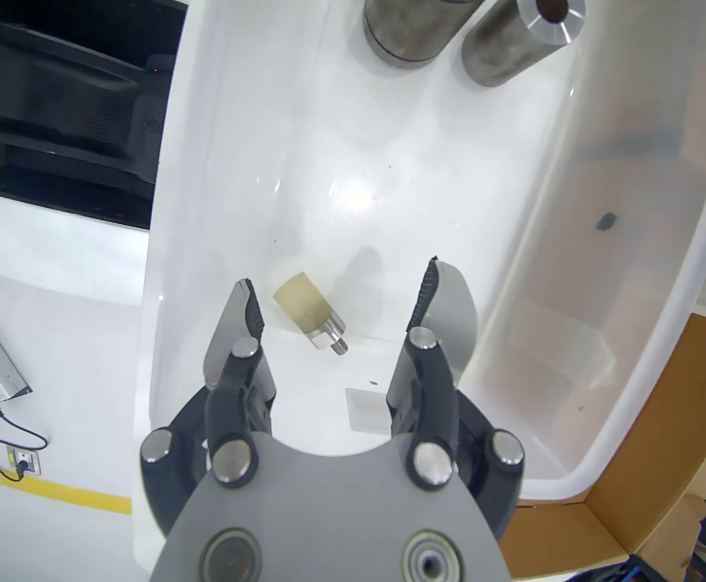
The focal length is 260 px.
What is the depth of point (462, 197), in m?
0.174
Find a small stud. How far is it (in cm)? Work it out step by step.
Position in the image: (308, 318)
Opposite edges: (285, 282), (344, 353)
Apparent span = sqrt((344 - 285)^2 + (353 - 282)^2) = 92 px
True span ≈ 6.8 cm
Distance from the camera = focal length * true span / apparent span = 260 * 6.8 / 92 = 19.2 cm
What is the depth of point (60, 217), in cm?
37.0
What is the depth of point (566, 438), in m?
0.125
